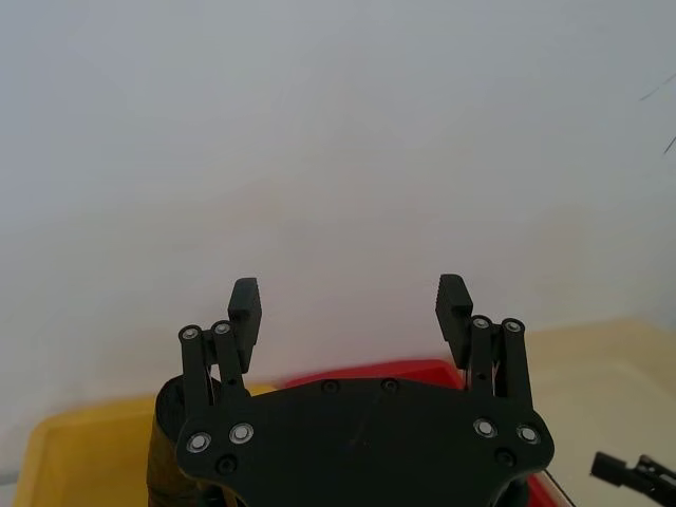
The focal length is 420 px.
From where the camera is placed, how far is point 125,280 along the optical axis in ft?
0.909

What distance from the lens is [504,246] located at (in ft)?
1.334

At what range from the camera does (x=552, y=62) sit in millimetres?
310

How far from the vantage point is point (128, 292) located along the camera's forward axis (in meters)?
0.282

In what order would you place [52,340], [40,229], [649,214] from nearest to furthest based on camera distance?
1. [40,229]
2. [52,340]
3. [649,214]

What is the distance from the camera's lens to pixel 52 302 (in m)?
0.270

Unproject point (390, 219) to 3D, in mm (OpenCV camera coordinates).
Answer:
(42, -28, 325)

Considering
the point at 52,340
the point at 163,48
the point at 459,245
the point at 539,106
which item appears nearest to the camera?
the point at 163,48

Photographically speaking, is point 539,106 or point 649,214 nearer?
point 539,106

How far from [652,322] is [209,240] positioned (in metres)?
0.623

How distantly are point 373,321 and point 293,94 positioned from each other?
211mm

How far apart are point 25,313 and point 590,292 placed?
0.572 metres

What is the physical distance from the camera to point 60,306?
0.273 m

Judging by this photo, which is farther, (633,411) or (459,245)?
(633,411)

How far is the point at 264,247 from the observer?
29.2 centimetres

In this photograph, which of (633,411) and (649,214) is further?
(633,411)

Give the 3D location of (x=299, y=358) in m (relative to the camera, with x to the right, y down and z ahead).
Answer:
(-0.032, 0.090, 0.359)

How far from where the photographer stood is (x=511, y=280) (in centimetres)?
44.1

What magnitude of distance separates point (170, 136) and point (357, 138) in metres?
0.117

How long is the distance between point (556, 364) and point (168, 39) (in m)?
0.587

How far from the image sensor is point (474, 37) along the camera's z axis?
0.277 meters

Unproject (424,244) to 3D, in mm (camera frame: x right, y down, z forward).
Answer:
(74, -9, 356)

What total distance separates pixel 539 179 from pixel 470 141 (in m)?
0.100
